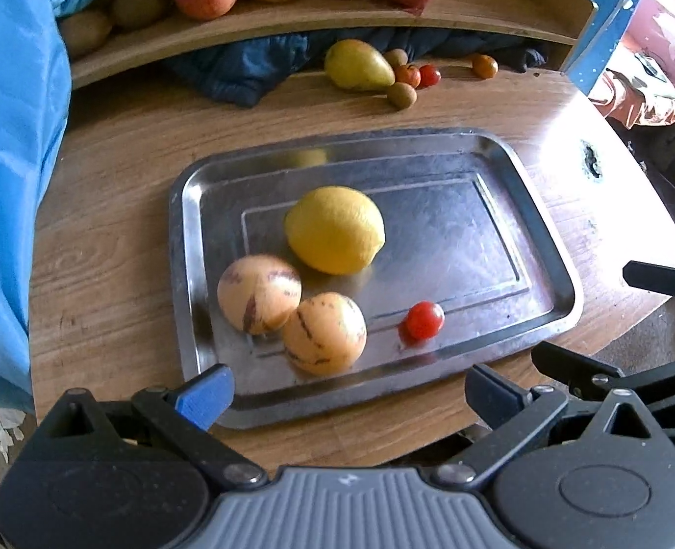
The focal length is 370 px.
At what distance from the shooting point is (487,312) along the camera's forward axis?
255mm

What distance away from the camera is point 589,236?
0.296 meters

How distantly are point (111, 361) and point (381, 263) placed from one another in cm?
20.7

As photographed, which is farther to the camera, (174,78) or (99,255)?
(174,78)

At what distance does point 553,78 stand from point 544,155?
19.7cm

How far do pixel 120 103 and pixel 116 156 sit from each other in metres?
0.082

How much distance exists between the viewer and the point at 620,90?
1004mm

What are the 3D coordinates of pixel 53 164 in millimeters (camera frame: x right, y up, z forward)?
(-279, 108, 264)

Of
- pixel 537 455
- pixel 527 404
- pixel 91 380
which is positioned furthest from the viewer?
pixel 91 380

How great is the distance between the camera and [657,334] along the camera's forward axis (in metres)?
1.057

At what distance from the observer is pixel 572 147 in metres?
0.346

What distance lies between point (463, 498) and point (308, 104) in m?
0.344

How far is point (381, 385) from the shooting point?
214 mm

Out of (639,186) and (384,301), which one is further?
(639,186)

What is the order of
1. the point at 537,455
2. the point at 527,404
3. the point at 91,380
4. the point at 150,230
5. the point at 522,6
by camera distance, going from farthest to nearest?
the point at 522,6 → the point at 150,230 → the point at 91,380 → the point at 527,404 → the point at 537,455

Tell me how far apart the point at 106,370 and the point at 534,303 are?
326 millimetres

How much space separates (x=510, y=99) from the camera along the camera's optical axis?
36.6 cm

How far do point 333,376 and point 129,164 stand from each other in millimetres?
254

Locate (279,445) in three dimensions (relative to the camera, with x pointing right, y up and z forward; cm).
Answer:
(-3.7, -10.5, 20.6)

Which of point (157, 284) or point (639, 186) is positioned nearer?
point (157, 284)

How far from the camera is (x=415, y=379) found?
218 millimetres

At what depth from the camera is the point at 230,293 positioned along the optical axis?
0.204 m

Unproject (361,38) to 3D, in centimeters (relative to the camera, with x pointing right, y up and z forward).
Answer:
(2.4, 25.4, 33.1)
